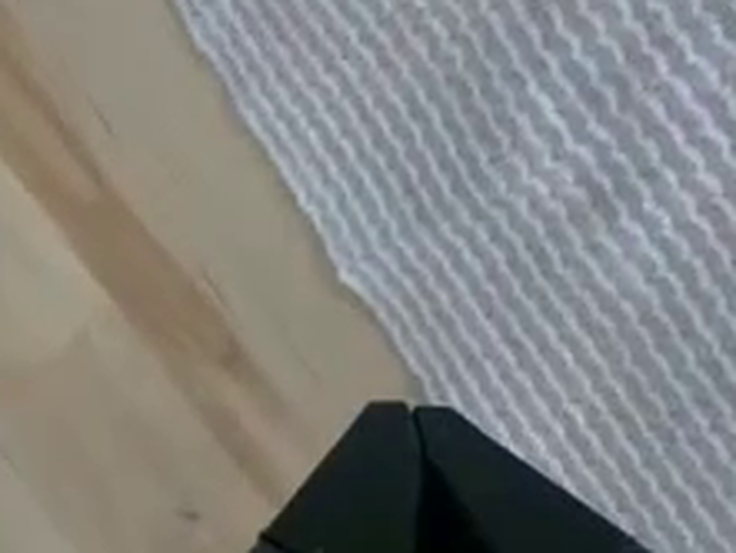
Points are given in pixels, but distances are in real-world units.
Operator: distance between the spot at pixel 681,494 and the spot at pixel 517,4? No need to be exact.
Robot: 0.06 metres
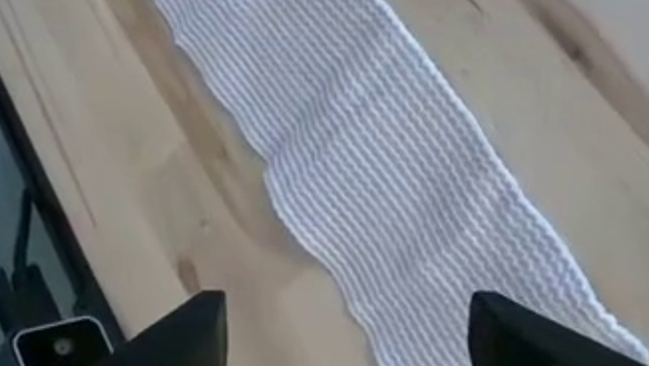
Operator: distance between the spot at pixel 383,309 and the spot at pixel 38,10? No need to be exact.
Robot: 0.26 metres
